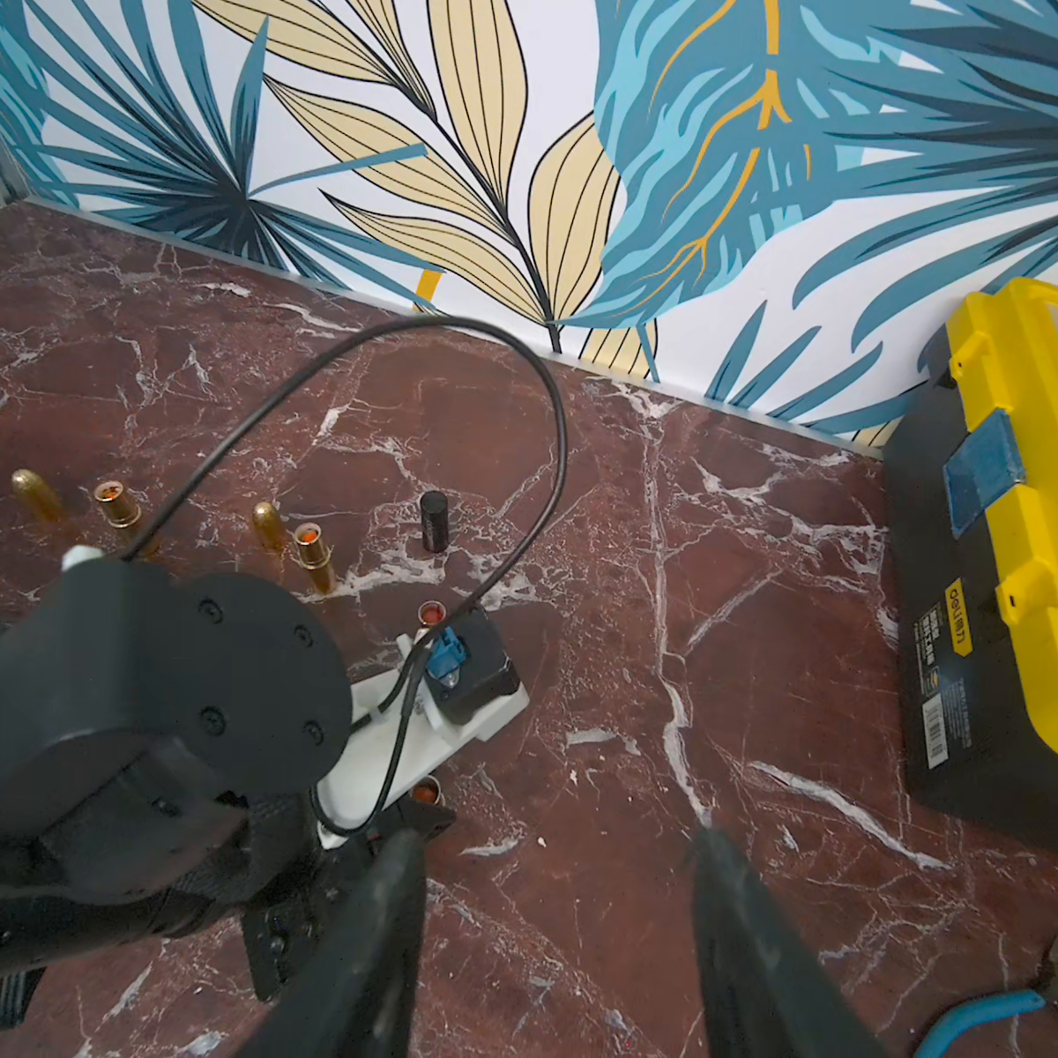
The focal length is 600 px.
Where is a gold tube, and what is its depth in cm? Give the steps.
Pixel: (314, 553)
Edges: (299, 527), (331, 590)
Span in the image = sqrt((331 - 299)^2 + (590 - 527)^2) = 71 px
Real span: about 5.1 cm
Distance = focal length * real span / span in the image = 600 * 5.1 / 71 = 43.1 cm
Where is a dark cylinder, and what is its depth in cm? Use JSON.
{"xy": [437, 531], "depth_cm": 44.2}
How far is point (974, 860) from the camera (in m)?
0.375
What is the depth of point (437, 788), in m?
0.353
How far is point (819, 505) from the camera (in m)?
0.541
